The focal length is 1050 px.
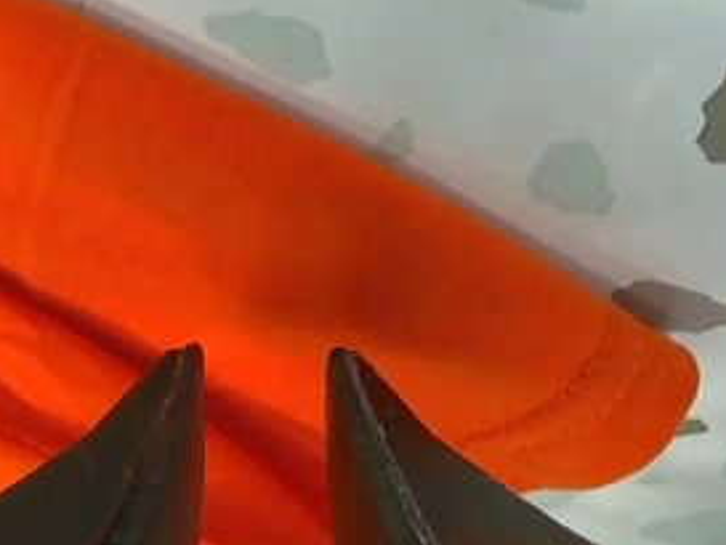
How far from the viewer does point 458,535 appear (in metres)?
0.082

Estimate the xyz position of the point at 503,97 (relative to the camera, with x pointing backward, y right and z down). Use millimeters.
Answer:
(-141, 19, -23)

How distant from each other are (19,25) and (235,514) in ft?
0.301

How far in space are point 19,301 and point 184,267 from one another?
0.030 meters

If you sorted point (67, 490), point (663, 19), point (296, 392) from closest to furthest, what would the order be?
point (67, 490), point (663, 19), point (296, 392)

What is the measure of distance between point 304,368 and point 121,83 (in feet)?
0.191

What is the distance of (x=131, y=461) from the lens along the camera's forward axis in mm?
99

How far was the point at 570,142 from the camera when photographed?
0.147 metres

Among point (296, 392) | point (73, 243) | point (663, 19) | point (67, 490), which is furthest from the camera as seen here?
point (296, 392)

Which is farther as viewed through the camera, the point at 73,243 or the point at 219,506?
the point at 219,506

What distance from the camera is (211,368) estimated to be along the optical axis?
0.579 ft

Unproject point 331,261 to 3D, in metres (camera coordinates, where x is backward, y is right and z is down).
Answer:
(-0.157, -0.005, -0.002)

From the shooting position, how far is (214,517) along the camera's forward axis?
0.180m

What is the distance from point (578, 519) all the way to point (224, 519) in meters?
0.079

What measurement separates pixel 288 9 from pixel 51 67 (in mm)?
33

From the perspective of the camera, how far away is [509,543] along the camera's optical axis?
81mm

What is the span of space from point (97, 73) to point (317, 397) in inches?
2.72

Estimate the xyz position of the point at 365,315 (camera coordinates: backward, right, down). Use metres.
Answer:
(-0.162, 0.000, 0.007)

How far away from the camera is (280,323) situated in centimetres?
16.6

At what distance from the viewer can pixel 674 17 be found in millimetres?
131

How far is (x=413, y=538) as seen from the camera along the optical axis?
0.081 metres

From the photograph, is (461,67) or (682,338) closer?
(461,67)

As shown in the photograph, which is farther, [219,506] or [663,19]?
[219,506]
